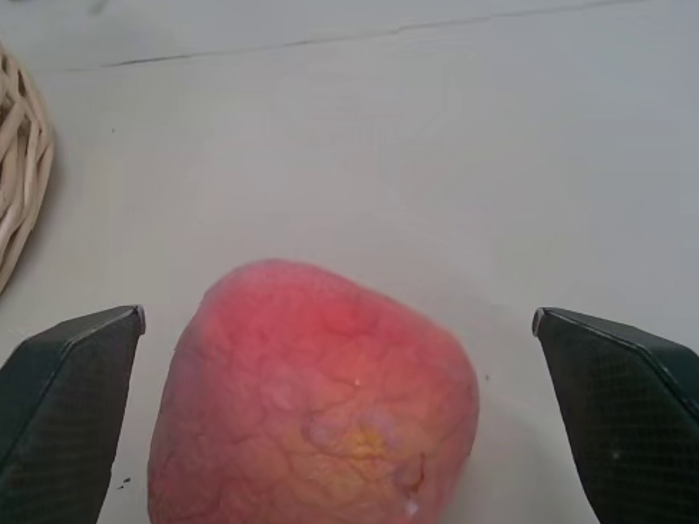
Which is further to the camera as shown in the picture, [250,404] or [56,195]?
[56,195]

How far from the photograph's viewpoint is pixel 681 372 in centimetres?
7.2

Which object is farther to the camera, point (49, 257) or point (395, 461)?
point (49, 257)

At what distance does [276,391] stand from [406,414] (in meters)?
0.020

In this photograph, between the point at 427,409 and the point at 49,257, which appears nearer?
the point at 427,409

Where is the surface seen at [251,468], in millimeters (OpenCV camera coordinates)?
(-14, 30, 81)

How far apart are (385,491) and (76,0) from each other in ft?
1.159

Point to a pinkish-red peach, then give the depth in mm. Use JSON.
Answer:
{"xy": [315, 431], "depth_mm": 82}

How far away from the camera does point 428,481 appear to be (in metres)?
0.088

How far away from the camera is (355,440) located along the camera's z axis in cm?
8.2

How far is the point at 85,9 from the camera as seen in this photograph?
12.50 inches

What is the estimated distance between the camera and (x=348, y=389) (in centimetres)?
8.6

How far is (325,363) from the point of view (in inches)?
3.45

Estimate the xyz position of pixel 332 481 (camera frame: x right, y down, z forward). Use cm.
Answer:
(-0.3, 3.1, 8.0)

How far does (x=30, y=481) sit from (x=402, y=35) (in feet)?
0.754

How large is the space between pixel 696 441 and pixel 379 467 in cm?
4.0

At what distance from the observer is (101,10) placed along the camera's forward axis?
0.312m

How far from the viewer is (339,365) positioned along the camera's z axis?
3.46 inches
